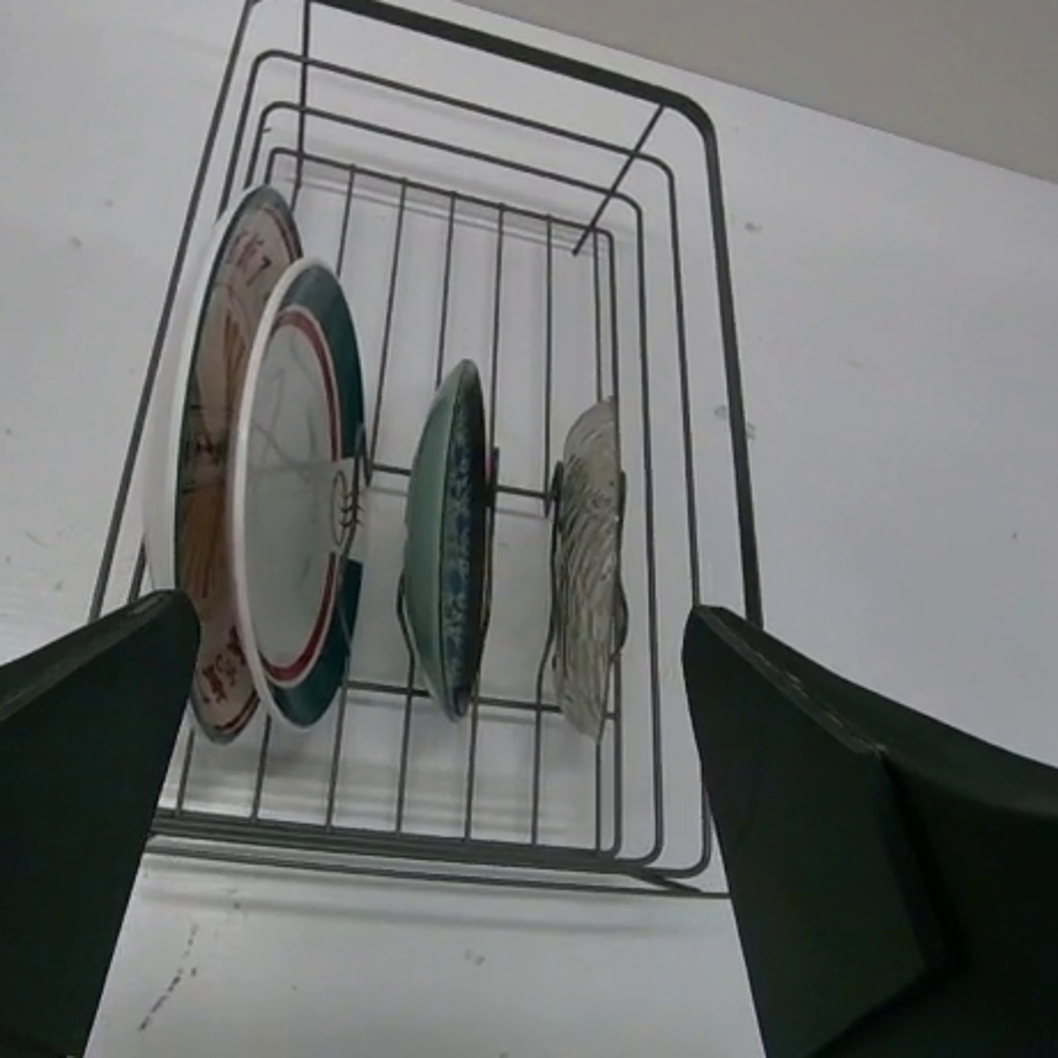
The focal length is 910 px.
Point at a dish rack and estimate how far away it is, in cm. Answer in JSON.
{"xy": [514, 240], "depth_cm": 56.2}
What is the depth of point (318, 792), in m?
0.395
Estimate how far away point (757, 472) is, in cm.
54.0
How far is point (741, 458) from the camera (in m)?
0.422
